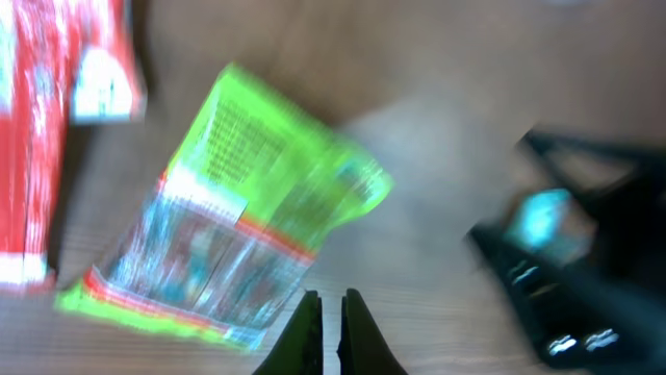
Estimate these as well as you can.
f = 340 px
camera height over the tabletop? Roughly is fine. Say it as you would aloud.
Two hundred eighteen millimetres
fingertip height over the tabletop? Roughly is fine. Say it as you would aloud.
One hundred fifty-three millimetres
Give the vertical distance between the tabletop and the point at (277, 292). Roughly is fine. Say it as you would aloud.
Nineteen millimetres
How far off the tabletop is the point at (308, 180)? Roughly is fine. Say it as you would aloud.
Nineteen millimetres
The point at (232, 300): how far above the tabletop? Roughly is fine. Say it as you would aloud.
Nineteen millimetres
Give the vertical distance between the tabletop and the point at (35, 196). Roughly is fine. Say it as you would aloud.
Twenty-four millimetres
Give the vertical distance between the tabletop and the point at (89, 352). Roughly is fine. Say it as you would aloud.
Zero millimetres
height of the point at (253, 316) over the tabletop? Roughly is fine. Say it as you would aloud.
Twenty millimetres
